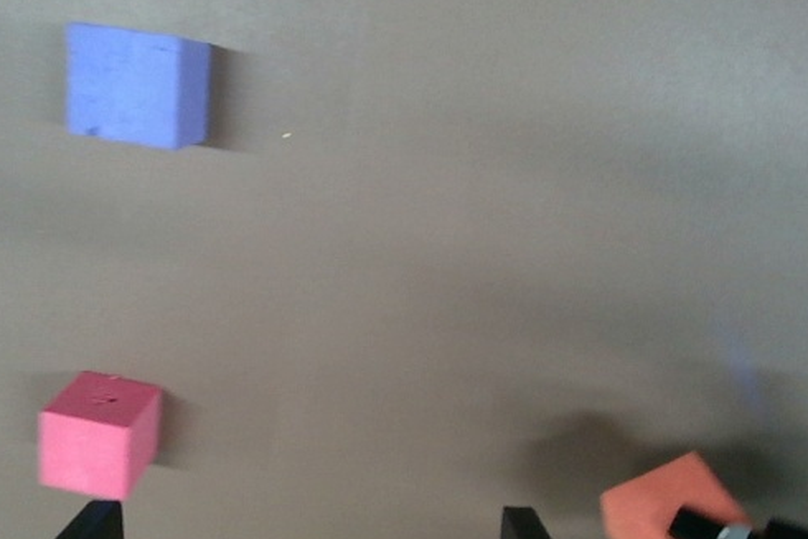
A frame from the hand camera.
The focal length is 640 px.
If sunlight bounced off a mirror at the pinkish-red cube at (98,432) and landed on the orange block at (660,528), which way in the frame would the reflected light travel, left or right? right
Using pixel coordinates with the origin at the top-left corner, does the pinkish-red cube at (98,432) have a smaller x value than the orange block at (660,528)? yes
